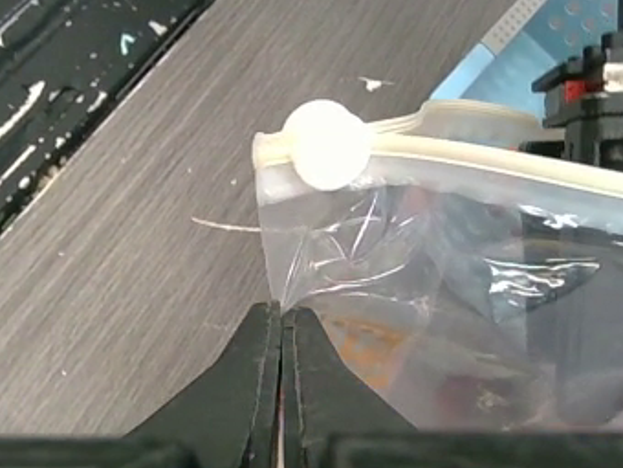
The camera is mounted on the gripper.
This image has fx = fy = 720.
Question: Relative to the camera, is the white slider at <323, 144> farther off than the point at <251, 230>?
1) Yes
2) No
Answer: 2

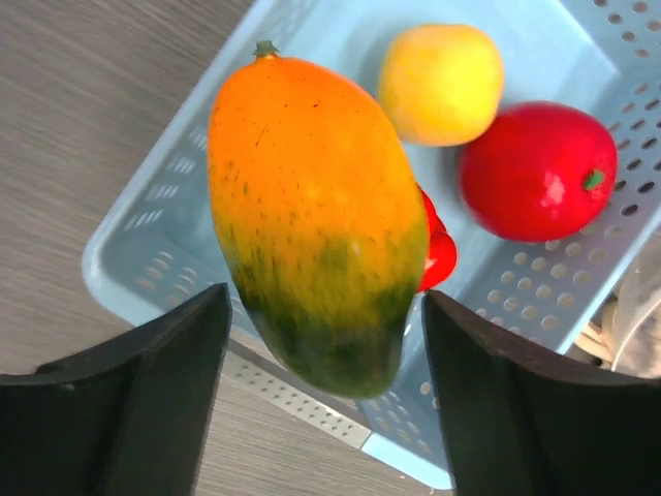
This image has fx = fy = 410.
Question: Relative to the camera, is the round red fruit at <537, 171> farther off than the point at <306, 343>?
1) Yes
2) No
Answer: 1

